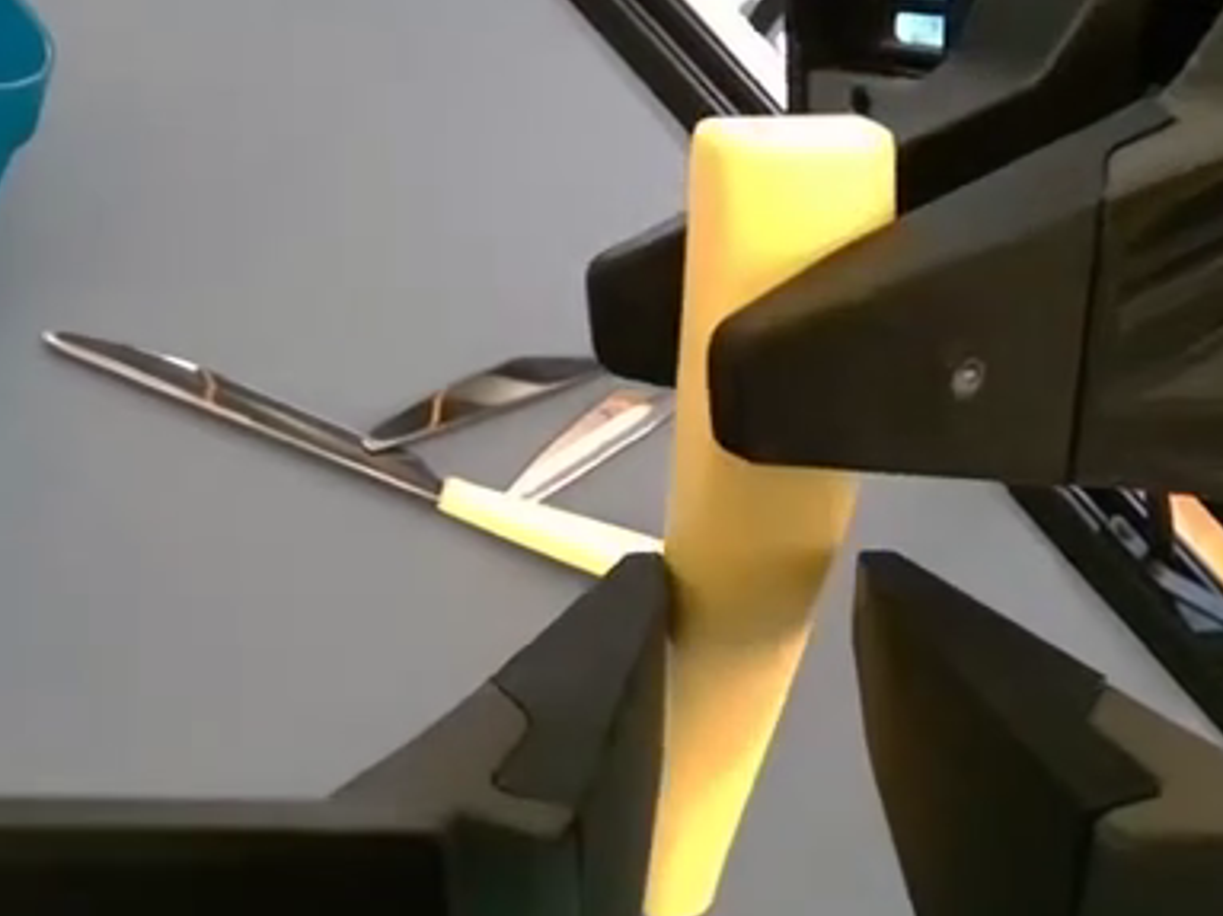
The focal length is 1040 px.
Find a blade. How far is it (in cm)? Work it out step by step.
Position in the image: (180, 381)
Edges: (58, 332), (437, 484)
Apparent span = sqrt((437 - 58)^2 + (484 - 332)^2) = 408 px
True span ≈ 10.6 cm
Distance from the camera = focal length * true span / apparent span = 1040 * 10.6 / 408 = 27.0 cm
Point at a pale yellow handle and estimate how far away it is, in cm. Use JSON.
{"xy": [563, 534], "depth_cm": 30.3}
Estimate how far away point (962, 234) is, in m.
0.089
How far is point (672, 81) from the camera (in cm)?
54.7
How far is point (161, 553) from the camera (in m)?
0.244
